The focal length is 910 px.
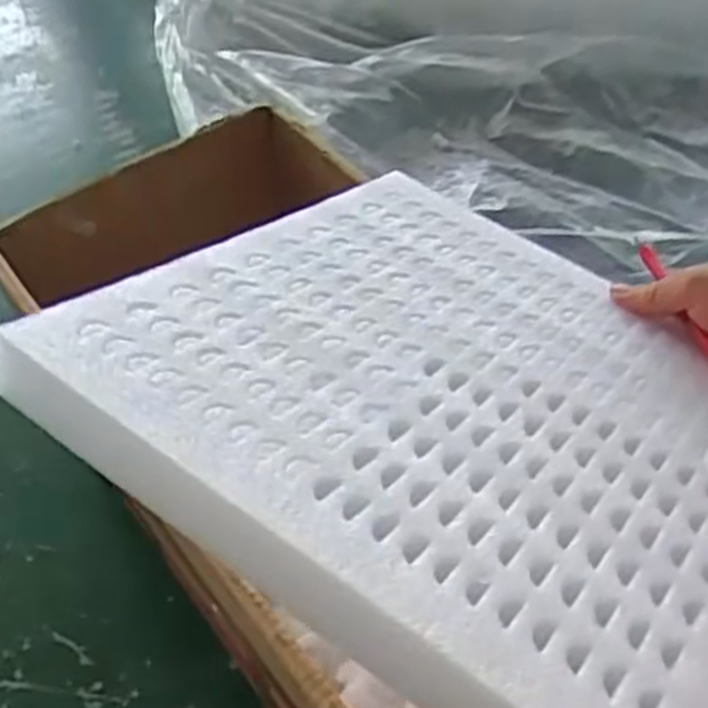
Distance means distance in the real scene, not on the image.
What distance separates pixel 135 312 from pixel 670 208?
101.5 centimetres

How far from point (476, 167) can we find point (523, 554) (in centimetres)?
105.9

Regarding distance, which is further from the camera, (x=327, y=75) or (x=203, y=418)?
(x=327, y=75)

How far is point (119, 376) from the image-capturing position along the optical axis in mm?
403

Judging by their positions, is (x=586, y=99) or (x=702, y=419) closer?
(x=702, y=419)

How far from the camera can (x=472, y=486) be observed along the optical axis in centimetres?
40.3

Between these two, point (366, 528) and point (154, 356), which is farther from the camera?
point (154, 356)

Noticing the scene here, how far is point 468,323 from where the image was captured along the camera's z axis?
52.1 cm

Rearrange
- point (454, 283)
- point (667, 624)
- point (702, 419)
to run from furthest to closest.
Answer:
point (454, 283) → point (702, 419) → point (667, 624)

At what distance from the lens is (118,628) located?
0.920 metres

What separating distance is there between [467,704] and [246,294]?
251 mm

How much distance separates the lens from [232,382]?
42.3 centimetres

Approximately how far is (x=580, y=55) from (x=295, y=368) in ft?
3.946

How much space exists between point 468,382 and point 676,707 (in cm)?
19.5

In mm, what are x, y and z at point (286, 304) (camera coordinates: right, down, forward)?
(-36, -26, 492)

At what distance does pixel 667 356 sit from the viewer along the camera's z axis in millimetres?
543

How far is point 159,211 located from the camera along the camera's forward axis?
91.1 cm

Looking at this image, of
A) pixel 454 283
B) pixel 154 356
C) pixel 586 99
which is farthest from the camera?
pixel 586 99

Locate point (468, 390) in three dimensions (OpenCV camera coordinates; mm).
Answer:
(59, 18, 464)

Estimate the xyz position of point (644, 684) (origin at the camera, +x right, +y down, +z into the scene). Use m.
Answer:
(0.108, 0.123, 0.331)

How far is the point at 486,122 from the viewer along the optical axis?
4.714 feet

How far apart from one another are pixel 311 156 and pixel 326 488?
61.4cm

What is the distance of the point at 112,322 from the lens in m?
0.435
